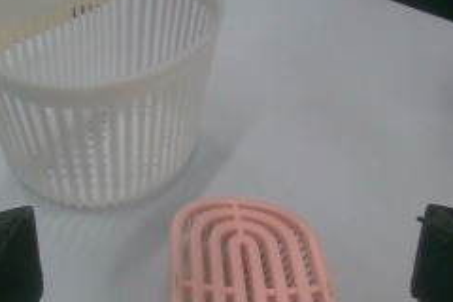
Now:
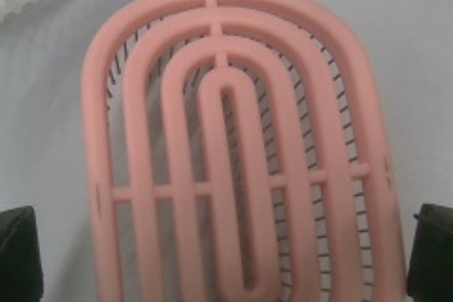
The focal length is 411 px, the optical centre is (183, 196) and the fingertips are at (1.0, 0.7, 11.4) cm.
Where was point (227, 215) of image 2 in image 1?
out of view
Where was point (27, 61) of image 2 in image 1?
[124, 228]
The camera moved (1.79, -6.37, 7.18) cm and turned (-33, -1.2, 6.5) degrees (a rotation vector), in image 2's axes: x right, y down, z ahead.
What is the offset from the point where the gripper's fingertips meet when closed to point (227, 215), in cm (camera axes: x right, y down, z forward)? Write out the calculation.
Same point in image 1: out of view, so can't triangulate
Depth ~ 10.1 cm
Right of the camera = (x - centre x) * depth / focal length = (227 - 183) * 10.1 / 411 = 1.1 cm
Down from the camera = (y - centre y) * depth / focal length = (215 - 196) * 10.1 / 411 = 0.5 cm
From the fingertips = (right, down, depth) - fingertips = (1.1, 0.5, 10.1) - (1.0, 0.7, 11.4) = (0.1, -0.2, -1.3) cm
Is that point where the fingertips would close? yes
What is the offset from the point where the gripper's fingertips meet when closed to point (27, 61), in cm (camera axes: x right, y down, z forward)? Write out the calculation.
Same point in image 1: (124, 228)
Lens distortion: small
Corrected for the turn = (124, 228) rotated by (33, 1.2, -6.5) degrees = (116, -19)
Parallax in x = 116 - 27 = 89 px
Pixels from centre = 116 - 183 = -67 px
Depth = (focal length * move right - pixels from centre * move ahead) / parallax = (411 * 1.79 - (-67) * 7.18) / 89 = (735.69 - (-481.06)) / 89 = 1216.75 / 89 = 13.7 cm
Right of the camera = (x - centre x) * depth / focal length = (27 - 183) * 13.7 / 411 = -5.2 cm
Down from the camera = (y - centre y) * depth / focal length = (61 - 196) * 13.7 / 411 = -4.5 cm
From the fingertips = (right, down, depth) - fingertips = (-5.2, -4.5, 13.7) - (1.0, 0.7, 11.4) = (-6.2, -5.2, 2.3) cm
Is that point where the fingertips would close? no
